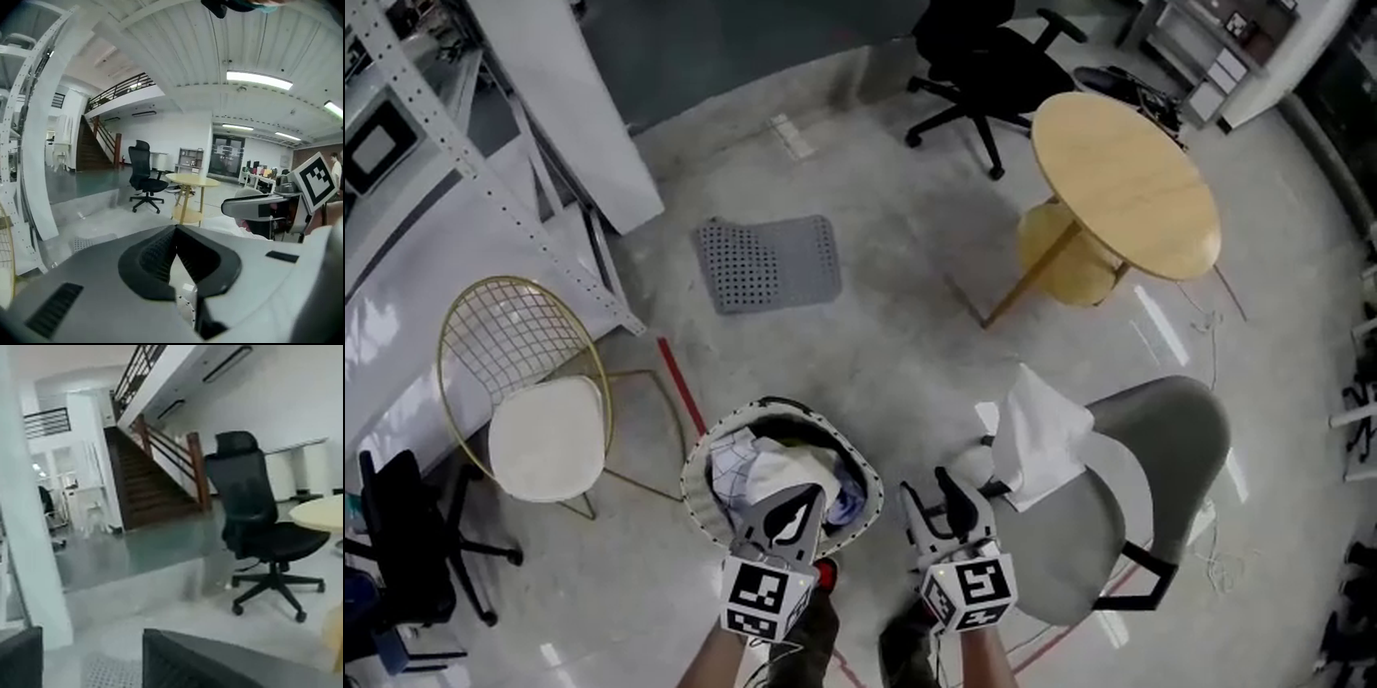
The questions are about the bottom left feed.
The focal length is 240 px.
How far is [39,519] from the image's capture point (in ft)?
3.965

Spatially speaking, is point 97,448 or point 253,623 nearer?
point 253,623

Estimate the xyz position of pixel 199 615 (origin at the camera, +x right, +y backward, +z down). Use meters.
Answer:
(0.209, -1.568, 0.652)

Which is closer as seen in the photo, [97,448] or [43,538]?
[43,538]

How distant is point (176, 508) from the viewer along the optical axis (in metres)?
4.104

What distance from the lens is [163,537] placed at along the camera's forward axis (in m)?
2.715

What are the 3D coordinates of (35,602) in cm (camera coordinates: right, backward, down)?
(-78.7, -120.1, 53.0)

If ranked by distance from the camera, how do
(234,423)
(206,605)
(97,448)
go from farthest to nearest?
(234,423) → (97,448) → (206,605)

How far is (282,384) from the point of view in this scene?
11.308ft

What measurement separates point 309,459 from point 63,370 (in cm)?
743.5

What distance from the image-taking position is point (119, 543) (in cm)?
274.7

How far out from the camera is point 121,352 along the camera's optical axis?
7.294m

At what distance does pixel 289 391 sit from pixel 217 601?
3311 mm

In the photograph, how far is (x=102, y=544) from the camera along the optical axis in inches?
111.40

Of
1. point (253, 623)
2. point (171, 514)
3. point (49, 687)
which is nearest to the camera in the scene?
point (49, 687)

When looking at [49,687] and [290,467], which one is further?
[290,467]

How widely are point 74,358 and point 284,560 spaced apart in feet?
27.987

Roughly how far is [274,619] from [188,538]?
4.164ft

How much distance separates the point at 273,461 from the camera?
11.855 feet

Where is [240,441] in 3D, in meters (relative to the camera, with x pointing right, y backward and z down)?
(0.501, -1.705, -0.524)

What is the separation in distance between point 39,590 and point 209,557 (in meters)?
1.250

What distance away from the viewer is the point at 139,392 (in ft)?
16.822

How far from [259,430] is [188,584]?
10.958ft
